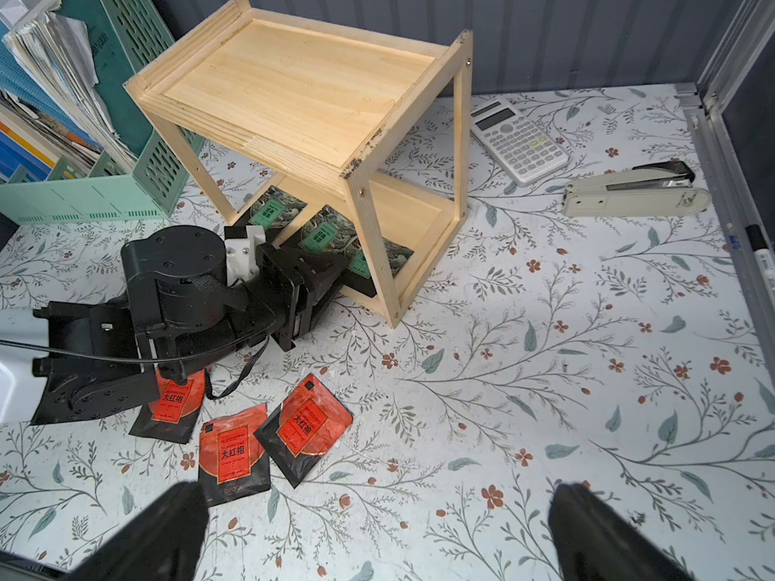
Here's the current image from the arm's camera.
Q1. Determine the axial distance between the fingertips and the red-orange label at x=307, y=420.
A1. 9.6 inches

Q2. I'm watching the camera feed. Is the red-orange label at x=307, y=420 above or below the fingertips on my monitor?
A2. above

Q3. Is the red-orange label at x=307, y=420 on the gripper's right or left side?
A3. left

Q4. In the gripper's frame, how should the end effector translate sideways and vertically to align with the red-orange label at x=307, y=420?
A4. left: 3.3 inches / down: 8.4 inches

